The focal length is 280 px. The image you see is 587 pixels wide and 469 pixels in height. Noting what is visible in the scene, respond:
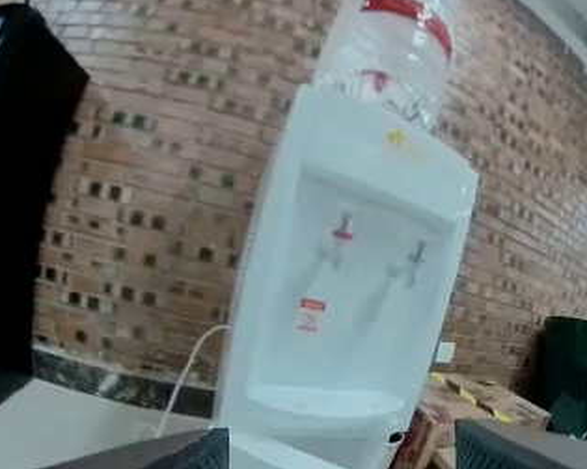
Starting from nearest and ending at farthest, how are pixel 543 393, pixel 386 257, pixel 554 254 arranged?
1. pixel 386 257
2. pixel 543 393
3. pixel 554 254

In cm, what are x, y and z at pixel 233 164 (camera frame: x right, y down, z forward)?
(-19.2, -22.5, 92.4)

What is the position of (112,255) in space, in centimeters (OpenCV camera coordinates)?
(-58.2, 5.0, 86.3)

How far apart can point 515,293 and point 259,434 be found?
1.348m

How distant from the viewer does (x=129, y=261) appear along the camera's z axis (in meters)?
0.868

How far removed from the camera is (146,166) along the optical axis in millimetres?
887

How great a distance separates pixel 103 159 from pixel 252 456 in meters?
0.961

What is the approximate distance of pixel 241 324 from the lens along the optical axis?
12.47 inches

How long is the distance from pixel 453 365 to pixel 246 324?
3.691 feet

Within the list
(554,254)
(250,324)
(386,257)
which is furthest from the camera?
(554,254)

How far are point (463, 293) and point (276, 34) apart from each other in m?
1.240

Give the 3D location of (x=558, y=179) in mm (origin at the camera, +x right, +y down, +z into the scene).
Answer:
(1394, -374, 1135)

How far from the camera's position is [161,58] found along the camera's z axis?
2.957 ft

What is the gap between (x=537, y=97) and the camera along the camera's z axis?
1.130 metres

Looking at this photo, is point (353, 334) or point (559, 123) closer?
point (353, 334)

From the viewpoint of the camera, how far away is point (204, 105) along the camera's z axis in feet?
3.006

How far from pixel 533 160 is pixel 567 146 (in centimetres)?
39.0

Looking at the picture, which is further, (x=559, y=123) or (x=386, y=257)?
(x=559, y=123)

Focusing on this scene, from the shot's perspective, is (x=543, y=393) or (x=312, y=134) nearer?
(x=312, y=134)

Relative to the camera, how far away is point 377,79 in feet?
1.402

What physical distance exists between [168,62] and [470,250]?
133.6 centimetres

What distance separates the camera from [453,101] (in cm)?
104.5

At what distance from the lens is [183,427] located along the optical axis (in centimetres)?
78.9
